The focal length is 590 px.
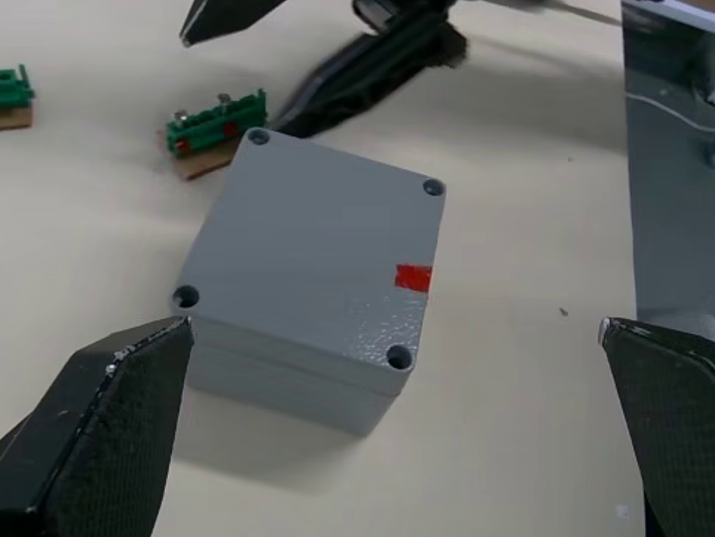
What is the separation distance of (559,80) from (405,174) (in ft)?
0.656

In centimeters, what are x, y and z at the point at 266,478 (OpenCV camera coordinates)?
(-3.1, 7.2, 19.5)

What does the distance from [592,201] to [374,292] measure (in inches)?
6.90

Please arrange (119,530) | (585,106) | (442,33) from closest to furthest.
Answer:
1. (119,530)
2. (442,33)
3. (585,106)

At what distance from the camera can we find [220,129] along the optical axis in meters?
0.253

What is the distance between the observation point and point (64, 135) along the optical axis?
0.266m

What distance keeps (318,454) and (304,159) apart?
0.102 m

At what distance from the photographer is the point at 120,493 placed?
0.223 ft

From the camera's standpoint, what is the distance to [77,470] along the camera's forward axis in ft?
0.193

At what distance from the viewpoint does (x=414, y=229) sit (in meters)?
0.191

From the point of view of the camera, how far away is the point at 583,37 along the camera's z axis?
0.383m

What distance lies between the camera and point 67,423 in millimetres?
61

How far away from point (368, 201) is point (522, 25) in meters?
0.248

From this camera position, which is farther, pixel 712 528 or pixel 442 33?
pixel 442 33

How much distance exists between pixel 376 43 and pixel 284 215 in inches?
3.19

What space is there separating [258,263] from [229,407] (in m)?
0.062

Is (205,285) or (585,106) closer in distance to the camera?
(205,285)

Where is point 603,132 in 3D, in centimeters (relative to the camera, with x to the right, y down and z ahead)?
(13.9, -7.6, 33.4)

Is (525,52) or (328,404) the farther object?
(525,52)

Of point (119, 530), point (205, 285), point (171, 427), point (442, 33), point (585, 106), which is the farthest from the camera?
point (585, 106)

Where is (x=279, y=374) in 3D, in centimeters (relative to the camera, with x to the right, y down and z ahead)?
(-2.4, 3.3, 17.9)

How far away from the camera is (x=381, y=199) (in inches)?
7.70

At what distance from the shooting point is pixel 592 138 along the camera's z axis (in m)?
0.329
